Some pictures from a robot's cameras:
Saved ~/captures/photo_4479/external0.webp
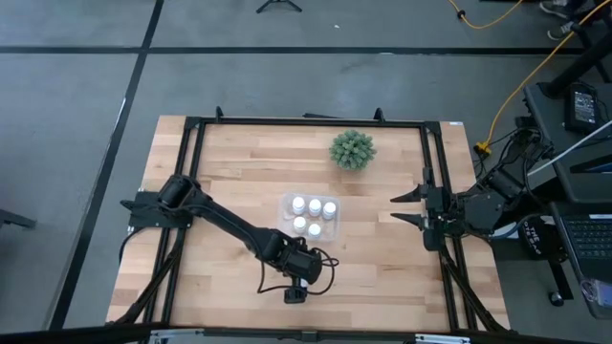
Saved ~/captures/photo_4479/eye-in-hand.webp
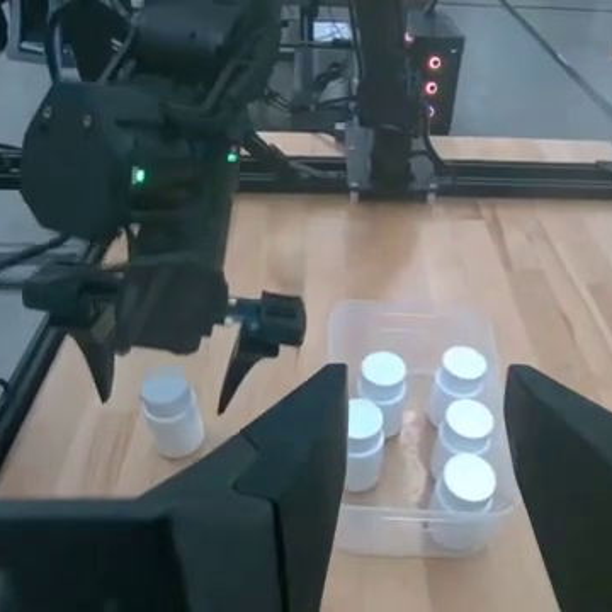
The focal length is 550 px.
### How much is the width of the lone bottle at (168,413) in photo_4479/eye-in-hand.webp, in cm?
4.0 cm

